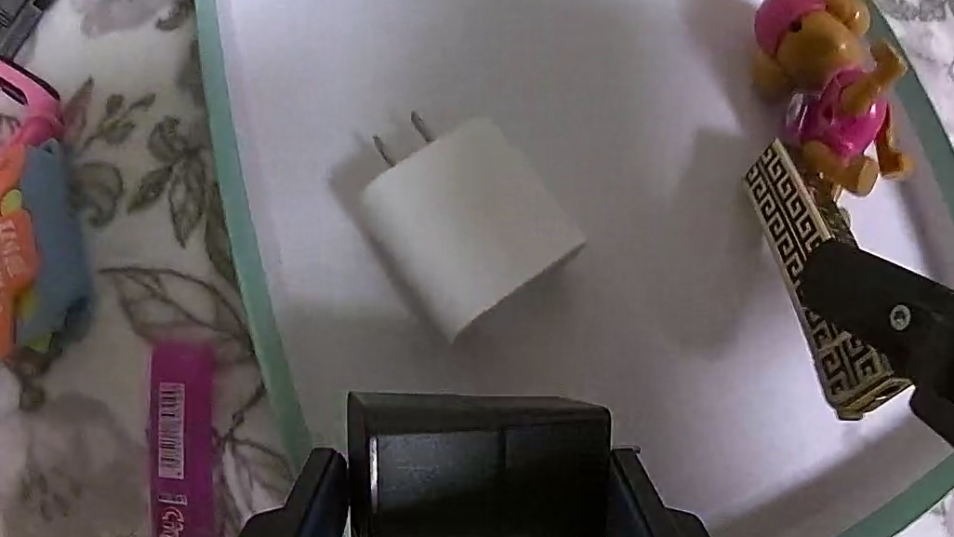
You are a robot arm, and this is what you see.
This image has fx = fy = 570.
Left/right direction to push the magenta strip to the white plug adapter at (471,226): right.
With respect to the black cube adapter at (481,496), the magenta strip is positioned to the left in the frame.
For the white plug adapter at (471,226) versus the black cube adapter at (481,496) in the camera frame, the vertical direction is up.
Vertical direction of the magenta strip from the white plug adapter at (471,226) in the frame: down
